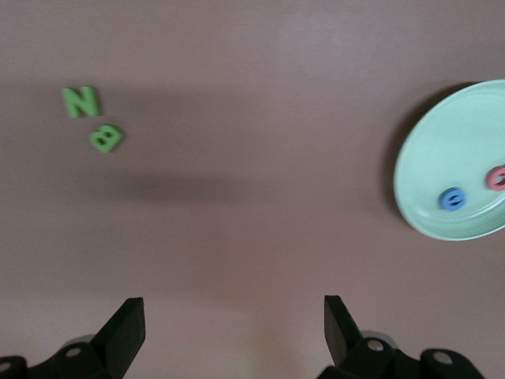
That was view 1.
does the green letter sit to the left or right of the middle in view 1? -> left
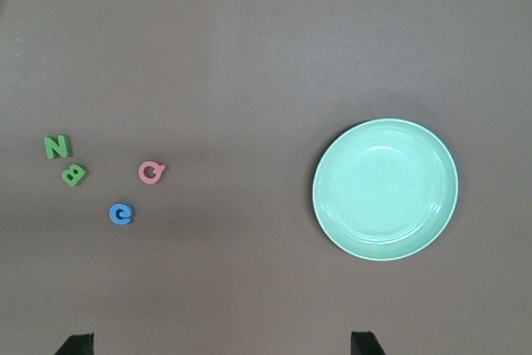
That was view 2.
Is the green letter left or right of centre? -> left
